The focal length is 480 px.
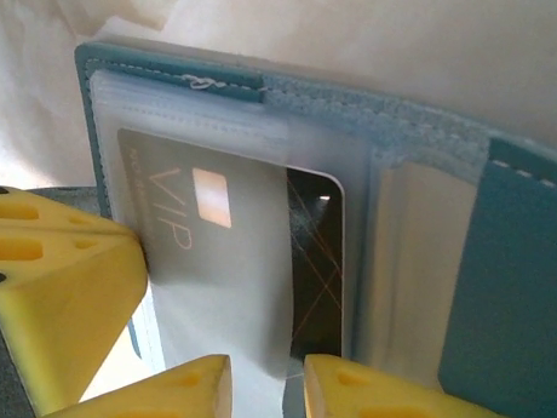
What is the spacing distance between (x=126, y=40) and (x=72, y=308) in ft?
0.195

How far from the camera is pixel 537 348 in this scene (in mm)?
61

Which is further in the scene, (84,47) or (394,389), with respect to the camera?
(84,47)

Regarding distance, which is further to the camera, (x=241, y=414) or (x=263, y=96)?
(x=241, y=414)

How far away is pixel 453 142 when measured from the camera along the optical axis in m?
0.065

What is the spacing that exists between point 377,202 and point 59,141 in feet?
0.368

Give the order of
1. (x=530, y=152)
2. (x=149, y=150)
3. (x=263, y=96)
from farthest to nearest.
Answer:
(x=149, y=150), (x=263, y=96), (x=530, y=152)

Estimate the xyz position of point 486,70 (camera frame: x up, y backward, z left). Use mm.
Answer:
(18, -63, -27)

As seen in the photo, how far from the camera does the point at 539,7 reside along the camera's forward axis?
0.056 metres

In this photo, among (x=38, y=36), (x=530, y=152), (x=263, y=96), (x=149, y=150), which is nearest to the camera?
(x=530, y=152)

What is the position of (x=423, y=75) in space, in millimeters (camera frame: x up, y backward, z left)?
(19, -68, -21)

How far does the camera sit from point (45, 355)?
8.6 centimetres

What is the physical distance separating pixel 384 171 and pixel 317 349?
0.131 ft

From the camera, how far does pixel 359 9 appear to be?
2.75 inches

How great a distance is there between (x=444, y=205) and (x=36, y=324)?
0.071m

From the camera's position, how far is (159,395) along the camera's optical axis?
0.073 meters

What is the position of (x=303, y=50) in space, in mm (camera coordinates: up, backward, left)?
(26, -79, -4)

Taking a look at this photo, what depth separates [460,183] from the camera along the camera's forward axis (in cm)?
6.5

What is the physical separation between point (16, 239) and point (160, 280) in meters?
0.036

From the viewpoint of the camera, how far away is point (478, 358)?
6.9cm

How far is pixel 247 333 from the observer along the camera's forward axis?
0.104 metres

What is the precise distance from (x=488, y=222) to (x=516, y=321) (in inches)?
0.53

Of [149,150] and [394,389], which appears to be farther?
[149,150]
